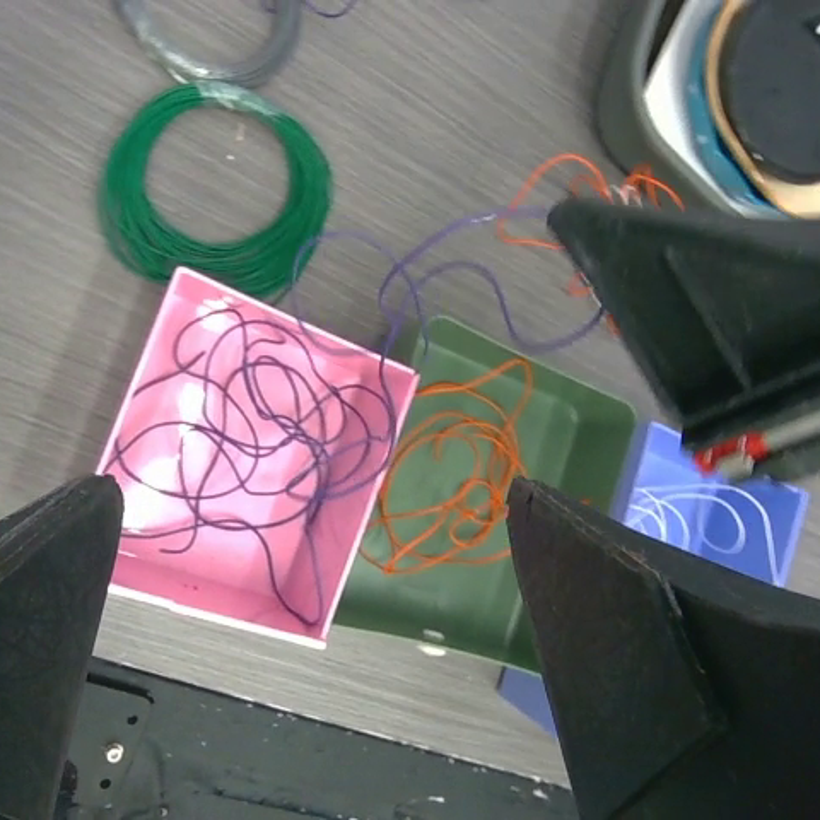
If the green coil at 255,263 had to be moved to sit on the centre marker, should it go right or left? right
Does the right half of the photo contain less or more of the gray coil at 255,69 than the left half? less
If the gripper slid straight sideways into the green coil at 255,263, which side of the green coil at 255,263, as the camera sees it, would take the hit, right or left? right
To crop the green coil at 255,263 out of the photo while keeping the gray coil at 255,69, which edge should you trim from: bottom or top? bottom
